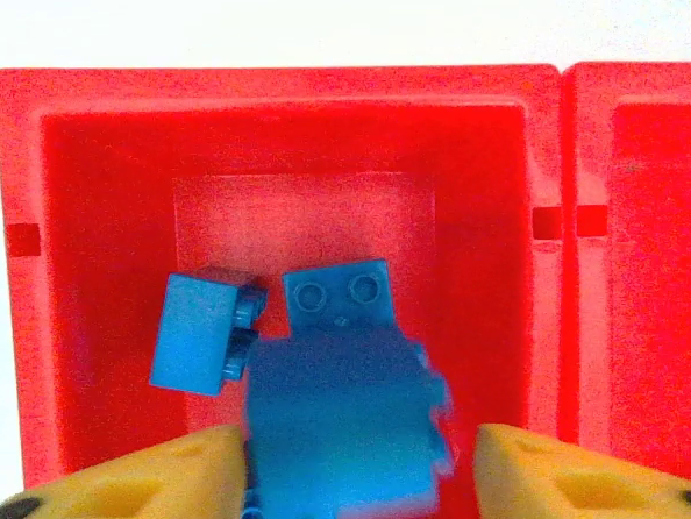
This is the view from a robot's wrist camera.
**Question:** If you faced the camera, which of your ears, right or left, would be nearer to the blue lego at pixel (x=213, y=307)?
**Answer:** right

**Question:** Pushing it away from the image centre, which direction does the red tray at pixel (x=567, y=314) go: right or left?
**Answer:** right

